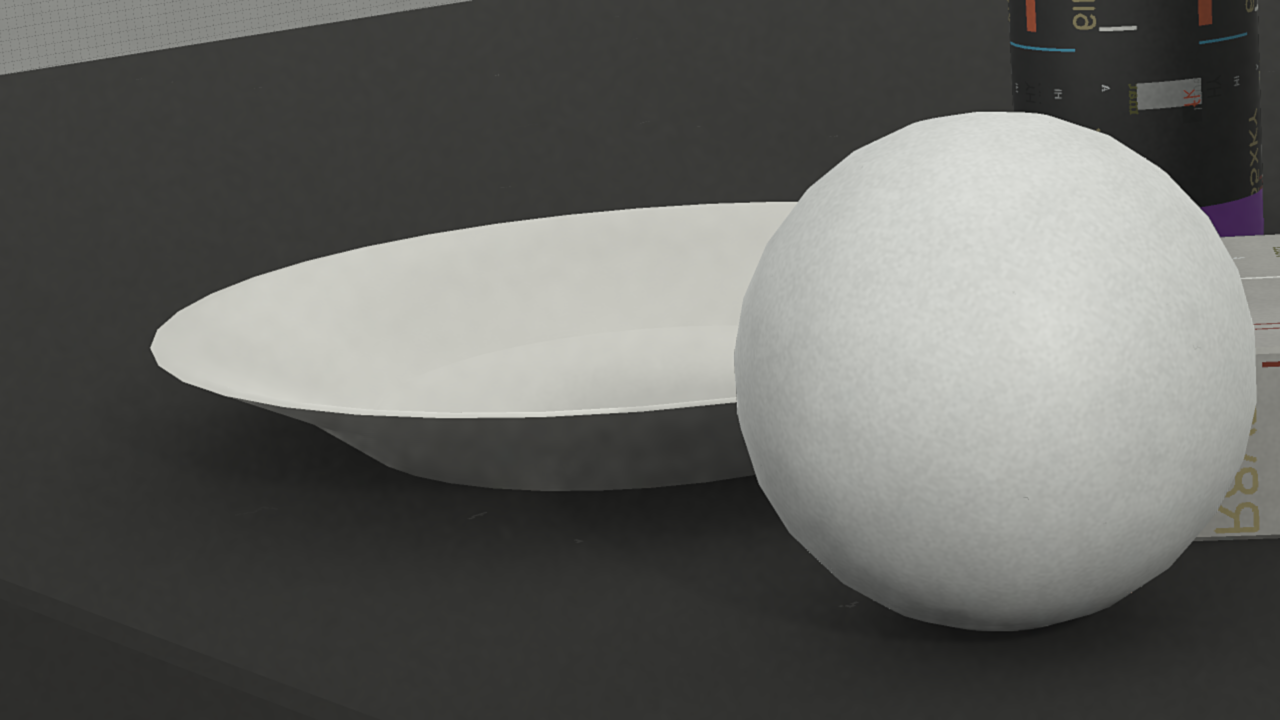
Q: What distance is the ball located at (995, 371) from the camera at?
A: 32.0 cm
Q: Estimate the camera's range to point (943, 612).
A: 34.1 cm
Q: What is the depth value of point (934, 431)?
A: 32.2 cm
